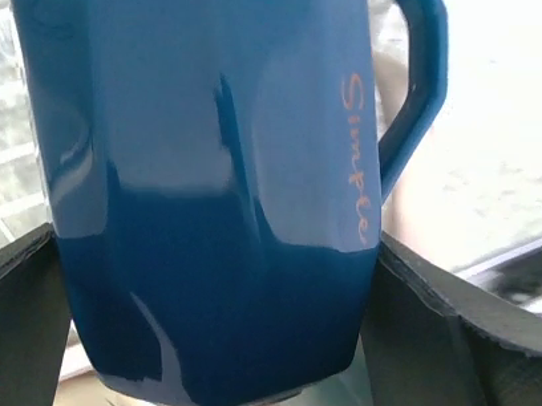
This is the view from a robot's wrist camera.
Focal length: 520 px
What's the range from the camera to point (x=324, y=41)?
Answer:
95 millimetres
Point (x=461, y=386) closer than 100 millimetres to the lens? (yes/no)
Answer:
yes
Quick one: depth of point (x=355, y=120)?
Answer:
103 millimetres
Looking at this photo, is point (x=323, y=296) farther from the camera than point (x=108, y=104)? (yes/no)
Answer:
yes
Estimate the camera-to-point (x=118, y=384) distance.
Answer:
115 millimetres
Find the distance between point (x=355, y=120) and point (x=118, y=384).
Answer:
76 millimetres
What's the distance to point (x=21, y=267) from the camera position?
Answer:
103 millimetres
